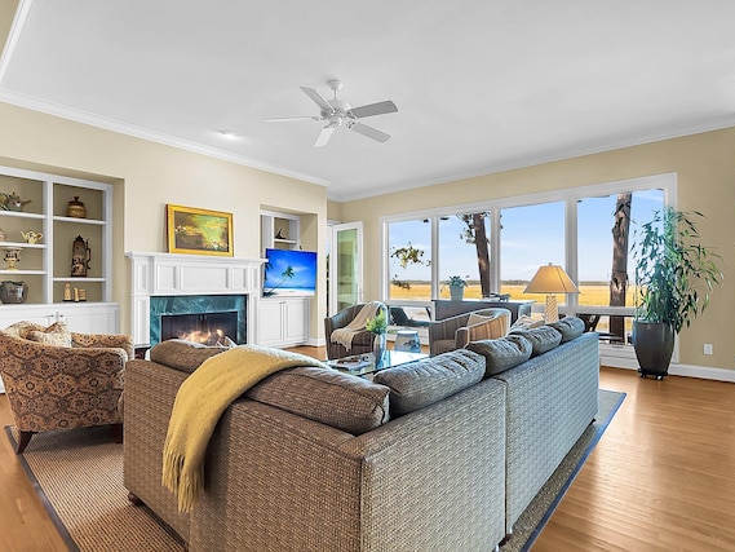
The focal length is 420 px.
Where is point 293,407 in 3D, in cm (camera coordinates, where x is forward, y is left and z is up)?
(128, 22, -40)

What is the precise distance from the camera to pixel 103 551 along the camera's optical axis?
5.65 feet

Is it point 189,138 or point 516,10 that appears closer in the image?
point 516,10

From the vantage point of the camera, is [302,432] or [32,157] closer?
[302,432]

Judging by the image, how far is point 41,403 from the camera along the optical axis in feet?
8.67

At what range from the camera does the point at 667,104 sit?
13.3ft

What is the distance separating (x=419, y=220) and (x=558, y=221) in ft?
7.85

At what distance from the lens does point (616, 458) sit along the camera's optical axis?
8.60 feet

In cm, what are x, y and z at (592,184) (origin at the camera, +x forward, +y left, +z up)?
(539, -290, 118)

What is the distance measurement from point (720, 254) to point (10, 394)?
250 inches

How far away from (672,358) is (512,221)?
2650 millimetres

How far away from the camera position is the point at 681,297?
4548mm

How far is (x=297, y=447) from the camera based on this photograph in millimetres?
1147

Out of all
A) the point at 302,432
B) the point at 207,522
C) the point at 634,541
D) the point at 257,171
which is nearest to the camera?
the point at 302,432

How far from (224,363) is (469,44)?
2.80m

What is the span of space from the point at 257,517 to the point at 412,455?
0.52 meters

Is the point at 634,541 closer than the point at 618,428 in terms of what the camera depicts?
Yes

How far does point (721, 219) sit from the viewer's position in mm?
4482

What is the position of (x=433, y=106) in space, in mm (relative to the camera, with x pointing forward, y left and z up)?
(4142, -651, 1669)

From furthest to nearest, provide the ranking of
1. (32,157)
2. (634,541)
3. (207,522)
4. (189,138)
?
(189,138), (32,157), (634,541), (207,522)

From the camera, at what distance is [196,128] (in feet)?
15.6

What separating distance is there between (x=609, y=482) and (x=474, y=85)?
3157 millimetres

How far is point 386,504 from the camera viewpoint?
1.06 meters
